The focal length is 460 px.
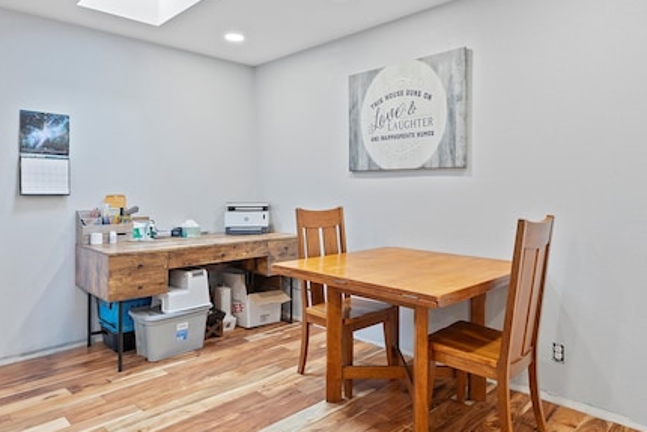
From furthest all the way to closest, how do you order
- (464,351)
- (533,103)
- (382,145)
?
(382,145), (533,103), (464,351)

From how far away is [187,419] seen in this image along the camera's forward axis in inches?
96.1

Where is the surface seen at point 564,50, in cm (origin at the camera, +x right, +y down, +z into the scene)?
(128, -88, 234)

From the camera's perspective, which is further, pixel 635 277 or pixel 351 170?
pixel 351 170

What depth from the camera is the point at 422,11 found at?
298 centimetres

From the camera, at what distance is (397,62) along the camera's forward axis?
3141 mm

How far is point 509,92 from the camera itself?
2.59m

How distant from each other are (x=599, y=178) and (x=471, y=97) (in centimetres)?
88

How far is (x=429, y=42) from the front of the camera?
9.70 feet

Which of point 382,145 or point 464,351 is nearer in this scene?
point 464,351

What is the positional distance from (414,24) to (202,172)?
7.37ft

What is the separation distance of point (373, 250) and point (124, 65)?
8.06 ft

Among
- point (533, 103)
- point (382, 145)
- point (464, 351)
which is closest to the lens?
point (464, 351)

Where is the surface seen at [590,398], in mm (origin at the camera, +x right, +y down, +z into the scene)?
(1353, 914, 2371)

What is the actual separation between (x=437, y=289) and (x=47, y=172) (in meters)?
2.83

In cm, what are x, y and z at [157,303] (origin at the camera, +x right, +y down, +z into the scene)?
(-120, 62, 345)

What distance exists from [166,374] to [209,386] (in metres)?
0.38

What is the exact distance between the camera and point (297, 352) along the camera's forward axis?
334cm

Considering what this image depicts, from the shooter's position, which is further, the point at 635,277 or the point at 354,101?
the point at 354,101

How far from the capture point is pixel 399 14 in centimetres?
305

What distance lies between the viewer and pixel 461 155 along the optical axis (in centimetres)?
280

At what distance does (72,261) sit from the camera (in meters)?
3.50

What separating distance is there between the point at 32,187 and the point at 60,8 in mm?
1226
